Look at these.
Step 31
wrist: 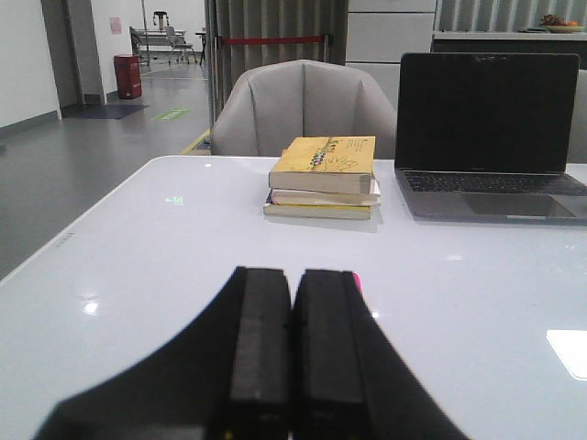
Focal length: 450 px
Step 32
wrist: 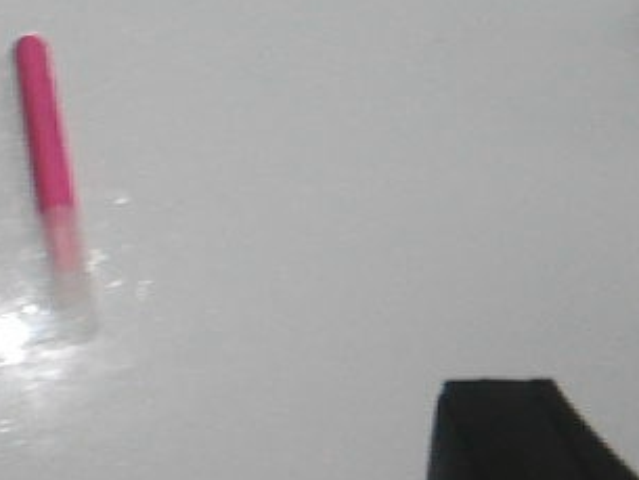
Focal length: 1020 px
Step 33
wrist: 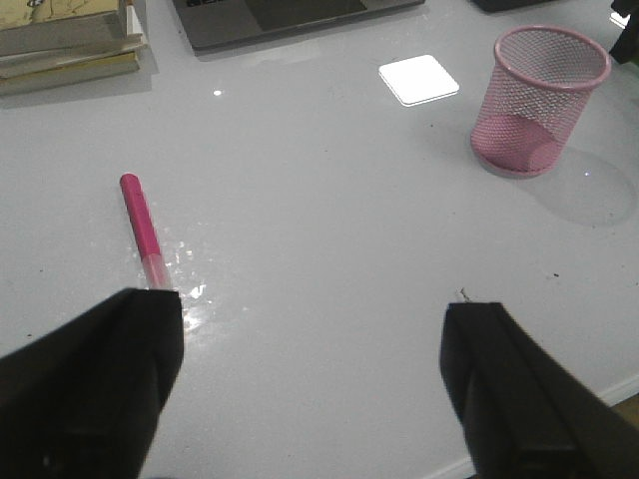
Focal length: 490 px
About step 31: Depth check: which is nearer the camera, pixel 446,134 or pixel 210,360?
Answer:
pixel 210,360
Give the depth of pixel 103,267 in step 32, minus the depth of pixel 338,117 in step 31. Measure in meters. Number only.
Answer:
-0.790
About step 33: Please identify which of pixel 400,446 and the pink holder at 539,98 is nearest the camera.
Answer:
pixel 400,446
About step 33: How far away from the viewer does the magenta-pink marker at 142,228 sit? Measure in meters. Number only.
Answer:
0.391
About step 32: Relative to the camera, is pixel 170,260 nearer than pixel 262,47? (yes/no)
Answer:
yes
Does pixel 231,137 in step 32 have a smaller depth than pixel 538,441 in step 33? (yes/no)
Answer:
no
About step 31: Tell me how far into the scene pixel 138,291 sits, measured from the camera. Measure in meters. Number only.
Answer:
0.469
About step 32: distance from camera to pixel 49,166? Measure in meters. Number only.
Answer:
0.384
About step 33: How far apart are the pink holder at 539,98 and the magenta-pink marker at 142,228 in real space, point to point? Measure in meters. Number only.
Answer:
0.325
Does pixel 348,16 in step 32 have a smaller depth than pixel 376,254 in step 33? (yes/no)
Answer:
no
